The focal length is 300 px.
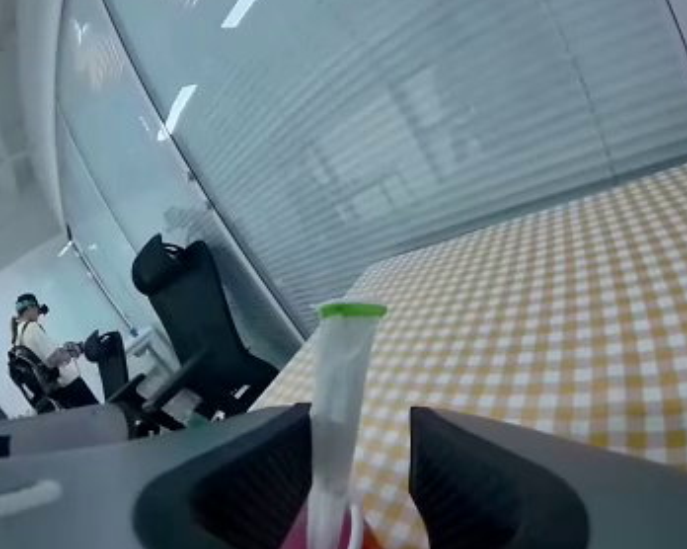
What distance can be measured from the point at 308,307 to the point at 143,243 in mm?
1127

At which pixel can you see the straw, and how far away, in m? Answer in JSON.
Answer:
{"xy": [334, 409], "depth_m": 0.094}

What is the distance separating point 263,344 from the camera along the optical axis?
1.190m

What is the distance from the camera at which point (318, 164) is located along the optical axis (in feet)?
1.955

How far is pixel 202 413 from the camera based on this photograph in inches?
39.03

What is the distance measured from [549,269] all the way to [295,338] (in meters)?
0.877

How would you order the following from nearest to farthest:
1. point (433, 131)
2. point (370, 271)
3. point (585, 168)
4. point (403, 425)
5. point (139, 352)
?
1. point (403, 425)
2. point (585, 168)
3. point (433, 131)
4. point (370, 271)
5. point (139, 352)

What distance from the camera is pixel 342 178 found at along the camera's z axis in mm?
584

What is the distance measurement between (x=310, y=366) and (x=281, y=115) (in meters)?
0.503

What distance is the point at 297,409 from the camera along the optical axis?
0.324ft

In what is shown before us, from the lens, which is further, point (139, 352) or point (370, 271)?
point (139, 352)

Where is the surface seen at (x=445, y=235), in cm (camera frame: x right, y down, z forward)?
(18.7, -7.1, 52.7)

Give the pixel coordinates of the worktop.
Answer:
[680, 283]

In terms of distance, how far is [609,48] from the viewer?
23.9cm

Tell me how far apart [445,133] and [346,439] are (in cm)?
46.6

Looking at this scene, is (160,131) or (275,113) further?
(160,131)

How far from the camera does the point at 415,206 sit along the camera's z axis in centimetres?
53.0

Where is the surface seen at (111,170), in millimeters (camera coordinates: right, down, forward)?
(-1144, -496, 1225)

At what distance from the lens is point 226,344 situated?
101.9cm
